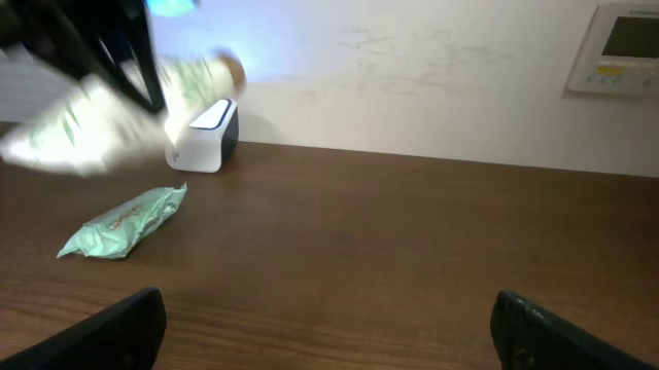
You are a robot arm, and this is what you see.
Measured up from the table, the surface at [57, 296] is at 0 millimetres.
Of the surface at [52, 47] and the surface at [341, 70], the surface at [341, 70] is lower.
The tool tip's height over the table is 172 millimetres.
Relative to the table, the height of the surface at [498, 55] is 187 millimetres.
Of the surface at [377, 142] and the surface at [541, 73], the surface at [377, 142] is lower.
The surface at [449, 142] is 33 millimetres above the table.
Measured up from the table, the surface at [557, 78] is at 159 millimetres.
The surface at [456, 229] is 0 millimetres above the table.
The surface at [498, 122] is 78 millimetres above the table.
